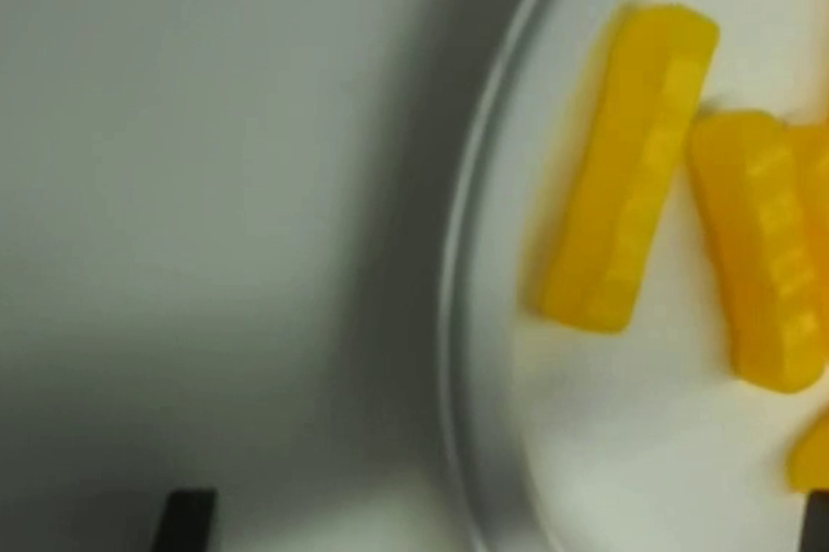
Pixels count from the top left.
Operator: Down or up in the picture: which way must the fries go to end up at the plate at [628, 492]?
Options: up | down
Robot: down
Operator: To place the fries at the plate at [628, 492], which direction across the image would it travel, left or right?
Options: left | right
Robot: left
